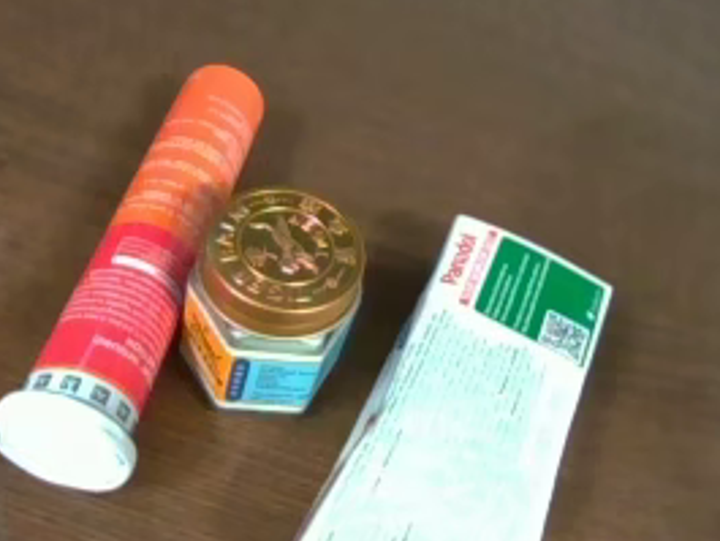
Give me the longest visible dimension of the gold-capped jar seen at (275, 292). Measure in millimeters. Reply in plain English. Looks like 58 mm.
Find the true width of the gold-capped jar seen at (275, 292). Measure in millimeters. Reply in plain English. That'd be about 39 mm.
